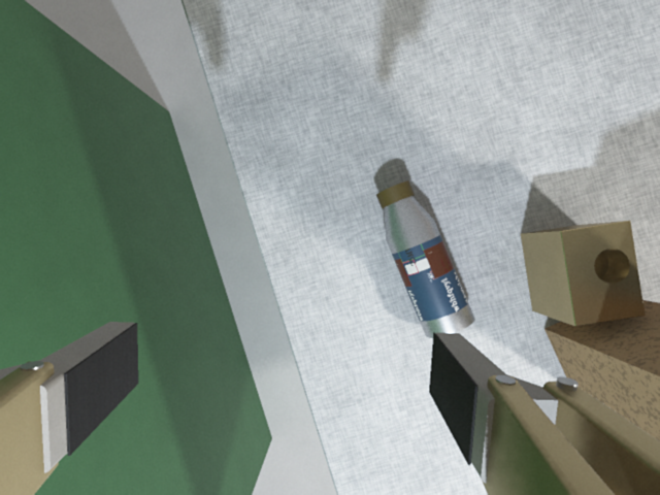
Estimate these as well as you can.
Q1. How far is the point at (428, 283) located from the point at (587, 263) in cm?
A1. About 11 cm.

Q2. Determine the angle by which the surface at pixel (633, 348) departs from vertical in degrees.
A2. About 0°.

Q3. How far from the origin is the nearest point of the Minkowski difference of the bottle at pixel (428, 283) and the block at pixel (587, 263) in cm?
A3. About 6 cm.

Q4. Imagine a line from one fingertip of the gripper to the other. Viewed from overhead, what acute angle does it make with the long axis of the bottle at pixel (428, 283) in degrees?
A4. About 65°.

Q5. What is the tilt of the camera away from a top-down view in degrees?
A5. About 2°.

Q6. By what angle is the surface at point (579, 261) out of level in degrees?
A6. About 0°.

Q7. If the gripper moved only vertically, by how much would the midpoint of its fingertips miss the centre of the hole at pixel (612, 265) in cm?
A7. About 22 cm.

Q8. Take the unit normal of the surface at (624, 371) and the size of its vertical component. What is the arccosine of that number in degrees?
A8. About 90°.

